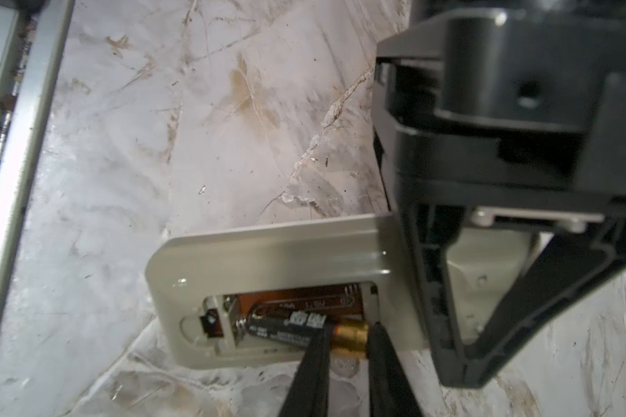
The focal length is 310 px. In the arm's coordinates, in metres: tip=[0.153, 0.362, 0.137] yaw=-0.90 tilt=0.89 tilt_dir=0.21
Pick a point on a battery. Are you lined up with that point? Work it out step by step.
Battery: at (279, 323)
Going straight down, the gripper lands at: (343, 342)
Gap right in the picture ≈ -0.017 m
Gap up in the picture ≈ 0.004 m
Picture right, in the arm's axes = (cos(yaw), sin(yaw)) = (cos(-0.90), sin(-0.90)) = (0.622, -0.783)
Picture up, in the arm's axes = (-sin(yaw), cos(yaw)) = (0.783, 0.622)
Move = gap right × picture right + gap up × picture up = -0.017 × (0.622, -0.783) + 0.004 × (0.783, 0.622) = (-0.007, 0.016) m
Goal = tip + move = (0.153, 0.362) + (-0.007, 0.016) = (0.146, 0.378) m
Distance to move = √((-0.007)² + 0.016²) = 0.017 m
Lined up (within 0.02 m)? 0.017 < 0.02, so yes
